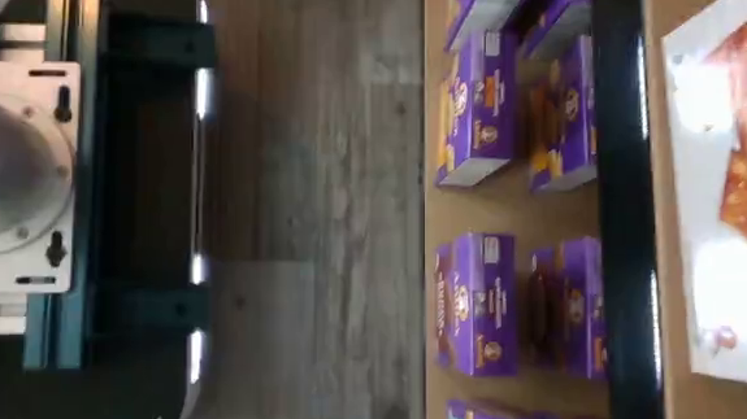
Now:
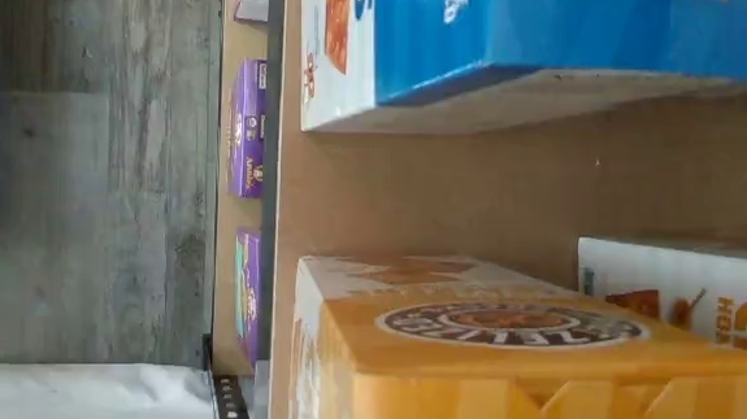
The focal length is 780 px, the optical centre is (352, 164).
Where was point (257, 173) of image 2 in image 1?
[489, 350]
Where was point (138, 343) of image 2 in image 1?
out of view
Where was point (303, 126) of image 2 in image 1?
[696, 368]
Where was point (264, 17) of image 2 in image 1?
[472, 183]
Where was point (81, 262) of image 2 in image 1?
out of view
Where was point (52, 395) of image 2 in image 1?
out of view
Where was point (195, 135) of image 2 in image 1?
[396, 300]
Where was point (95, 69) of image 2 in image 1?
[300, 237]
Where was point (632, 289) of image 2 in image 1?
out of view
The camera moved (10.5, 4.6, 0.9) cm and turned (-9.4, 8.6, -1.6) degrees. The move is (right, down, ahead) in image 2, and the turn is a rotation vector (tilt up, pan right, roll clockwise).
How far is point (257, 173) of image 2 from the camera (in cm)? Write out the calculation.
In image 1: (489, 350)
Lens distortion: small
With the camera's turn undone = (489, 350) rotated by (9.4, -8.6, 1.6) degrees = (365, 219)
Parallax in x = 365 - 257 = 108 px
Pixels from centre = 365 - 352 = 13 px
Depth = (focal length * move right - pixels from centre * move ahead) / parallax = (780 * 10.5 - 13 * 0.9) / 108 = (8190 - 11.7) / 108 = 8178.3 / 108 = 75.7 cm
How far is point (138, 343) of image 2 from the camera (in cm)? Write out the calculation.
In image 1: out of view, so can't triangulate
Depth ≈ 100.0 cm
